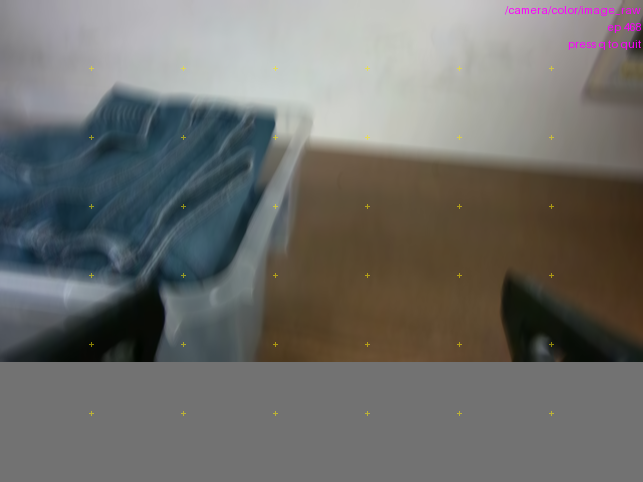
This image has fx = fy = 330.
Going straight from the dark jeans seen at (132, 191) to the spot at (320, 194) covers 27.0 centimetres.
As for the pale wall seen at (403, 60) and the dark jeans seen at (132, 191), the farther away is the pale wall.
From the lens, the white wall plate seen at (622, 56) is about 47.7 centimetres away.
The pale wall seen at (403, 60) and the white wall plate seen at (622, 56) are 31.4 centimetres apart.
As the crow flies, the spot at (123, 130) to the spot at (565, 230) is 54.0 centimetres.
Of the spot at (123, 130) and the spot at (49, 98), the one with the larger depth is the spot at (49, 98).
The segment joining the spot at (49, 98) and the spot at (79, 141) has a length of 15.9 centimetres.
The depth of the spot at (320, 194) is 46.8 centimetres.
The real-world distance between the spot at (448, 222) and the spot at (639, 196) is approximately 34.7 centimetres.
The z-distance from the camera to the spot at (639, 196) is 50.7 centimetres.
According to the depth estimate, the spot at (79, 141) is 29.8 centimetres from the camera.
